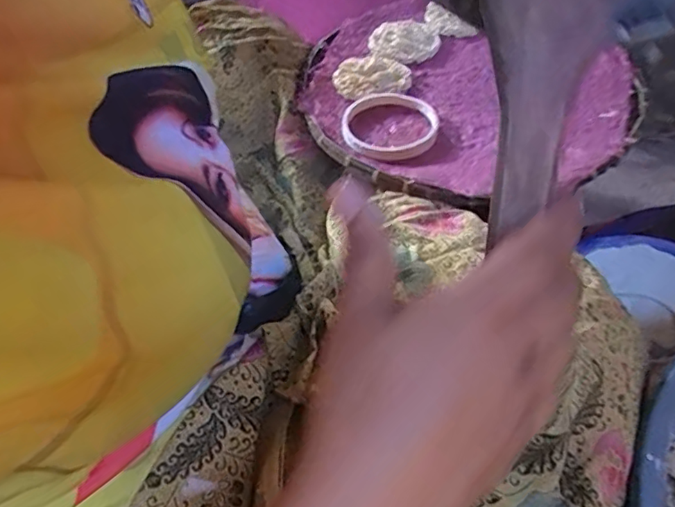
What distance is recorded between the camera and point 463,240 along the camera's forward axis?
40.1 centimetres

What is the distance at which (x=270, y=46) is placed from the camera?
0.562 metres

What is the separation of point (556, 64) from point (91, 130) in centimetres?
18.6

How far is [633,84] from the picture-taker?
1.768 feet

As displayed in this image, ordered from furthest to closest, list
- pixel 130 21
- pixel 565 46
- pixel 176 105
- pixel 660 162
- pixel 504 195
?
pixel 660 162 > pixel 176 105 > pixel 130 21 > pixel 504 195 > pixel 565 46

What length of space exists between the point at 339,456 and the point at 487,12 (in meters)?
0.167

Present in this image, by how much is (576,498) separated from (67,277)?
291 mm

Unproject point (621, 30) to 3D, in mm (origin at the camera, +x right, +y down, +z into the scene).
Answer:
(108, -85, 210)

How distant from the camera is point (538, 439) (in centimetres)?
31.1

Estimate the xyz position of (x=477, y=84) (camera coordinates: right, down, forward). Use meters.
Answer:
(0.141, -0.170, 0.560)

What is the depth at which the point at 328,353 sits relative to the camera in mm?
190

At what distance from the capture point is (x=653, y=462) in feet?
1.136

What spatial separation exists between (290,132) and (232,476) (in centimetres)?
31.8

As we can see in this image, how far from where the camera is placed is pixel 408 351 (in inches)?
6.99

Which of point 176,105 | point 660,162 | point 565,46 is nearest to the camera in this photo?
point 565,46

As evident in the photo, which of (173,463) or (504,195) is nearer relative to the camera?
(504,195)

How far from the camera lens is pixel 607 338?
0.350 metres

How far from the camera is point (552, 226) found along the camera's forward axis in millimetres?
203

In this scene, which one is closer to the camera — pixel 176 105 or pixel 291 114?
pixel 176 105

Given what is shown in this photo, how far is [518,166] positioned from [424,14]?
502mm

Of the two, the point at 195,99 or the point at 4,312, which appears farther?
the point at 195,99

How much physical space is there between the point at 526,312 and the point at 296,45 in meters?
0.477

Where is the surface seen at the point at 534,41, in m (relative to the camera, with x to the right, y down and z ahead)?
(0.069, -0.075, 0.195)
